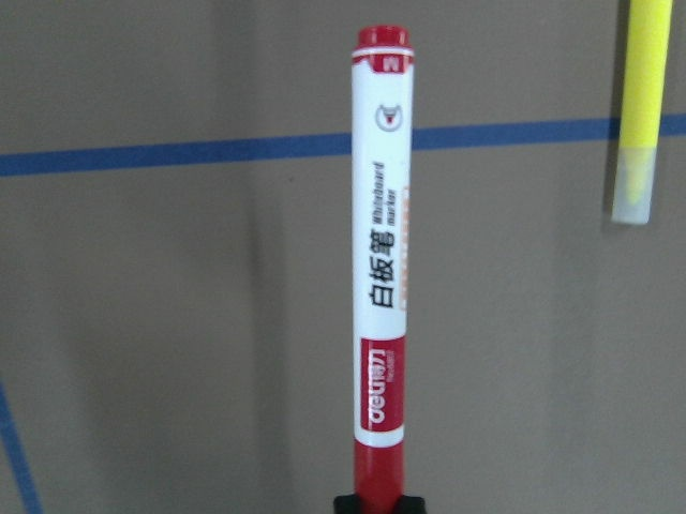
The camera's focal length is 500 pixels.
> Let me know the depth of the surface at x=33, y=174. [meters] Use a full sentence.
The surface at x=33, y=174 is at a depth of 0.236 m.
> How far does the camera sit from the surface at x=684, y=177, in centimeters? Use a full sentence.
In this image, the depth of the surface at x=684, y=177 is roughly 24.0 cm.
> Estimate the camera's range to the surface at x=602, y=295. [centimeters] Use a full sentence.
The distance from the camera to the surface at x=602, y=295 is 25.8 cm.
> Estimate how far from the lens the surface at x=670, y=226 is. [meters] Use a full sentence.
Relative to the camera, the surface at x=670, y=226 sits at a depth of 0.247 m.
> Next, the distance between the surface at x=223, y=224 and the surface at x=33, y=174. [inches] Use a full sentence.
The Euclidean distance from the surface at x=223, y=224 to the surface at x=33, y=174 measures 3.6 in.
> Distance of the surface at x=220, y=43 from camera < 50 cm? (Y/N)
Y
